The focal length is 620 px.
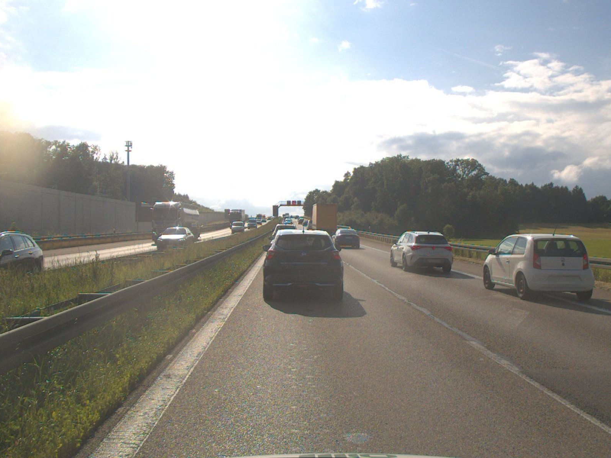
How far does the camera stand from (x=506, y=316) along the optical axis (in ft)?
36.7

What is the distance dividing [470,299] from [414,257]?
8.47 m

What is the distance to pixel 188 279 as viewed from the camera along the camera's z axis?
12.8 metres

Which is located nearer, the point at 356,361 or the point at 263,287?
the point at 356,361

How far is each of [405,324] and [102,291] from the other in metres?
4.66

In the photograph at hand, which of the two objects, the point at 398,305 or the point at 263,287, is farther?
the point at 263,287

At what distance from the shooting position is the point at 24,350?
487 centimetres

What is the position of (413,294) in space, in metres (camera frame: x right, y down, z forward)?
(2.59, 1.48, 14.69)

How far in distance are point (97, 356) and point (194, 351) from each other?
6.13ft

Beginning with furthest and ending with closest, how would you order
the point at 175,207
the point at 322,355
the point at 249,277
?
the point at 175,207 → the point at 249,277 → the point at 322,355

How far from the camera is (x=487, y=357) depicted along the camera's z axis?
24.4 feet

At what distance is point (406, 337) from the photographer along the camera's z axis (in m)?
8.69

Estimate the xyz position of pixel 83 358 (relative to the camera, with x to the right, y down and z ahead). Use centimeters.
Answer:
(-216, 120, 603)

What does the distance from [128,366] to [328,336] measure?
3283 mm

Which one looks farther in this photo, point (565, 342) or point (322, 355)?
point (565, 342)

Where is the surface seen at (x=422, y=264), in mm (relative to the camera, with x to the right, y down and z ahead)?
(4159, 1196, 21900)

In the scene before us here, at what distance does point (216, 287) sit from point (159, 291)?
4.62m

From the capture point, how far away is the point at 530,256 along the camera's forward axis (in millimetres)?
14034

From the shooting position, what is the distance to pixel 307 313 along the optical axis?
11.2 m

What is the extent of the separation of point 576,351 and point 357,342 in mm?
2828

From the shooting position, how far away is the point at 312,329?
9349 mm

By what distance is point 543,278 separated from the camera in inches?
536

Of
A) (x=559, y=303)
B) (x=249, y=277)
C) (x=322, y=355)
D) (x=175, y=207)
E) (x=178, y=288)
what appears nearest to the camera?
(x=322, y=355)
